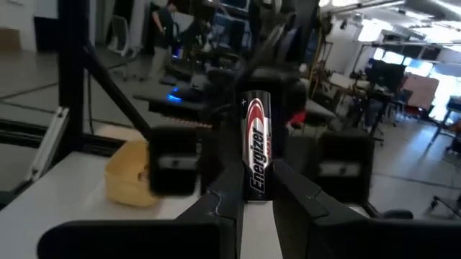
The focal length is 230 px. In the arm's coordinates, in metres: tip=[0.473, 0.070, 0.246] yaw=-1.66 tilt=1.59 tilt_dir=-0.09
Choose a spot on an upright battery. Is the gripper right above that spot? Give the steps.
Upright battery: pixel (258, 150)
Where the gripper would land: (255, 170)
Gap right in the image ≈ -0.002 m
Gap up in the image ≈ -0.002 m
Image right, in the arm's axes = (cos(yaw), sin(yaw)) = (cos(-1.66), sin(-1.66)) = (-0.089, -0.996)
Image up, in the arm's axes = (-sin(yaw), cos(yaw)) = (0.996, -0.089)
Move = gap right × image right + gap up × image up = -0.002 × (-0.089, -0.996) + (-0.002) × (0.996, -0.089) = (-0.002, 0.002) m
New position = tip + move = (0.473, 0.070) + (-0.002, 0.002) = (0.471, 0.072) m
Distance to move = √((-0.002)² + 0.002²) = 0.003 m
Lined up (within 0.02 m)? 0.003 < 0.02, so yes
